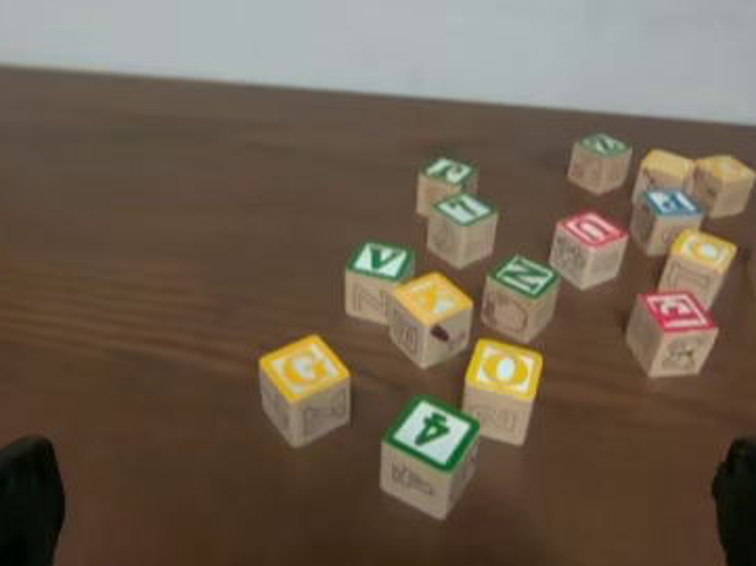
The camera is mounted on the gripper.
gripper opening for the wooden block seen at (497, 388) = 0.028 metres
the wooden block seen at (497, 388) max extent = 0.041 metres
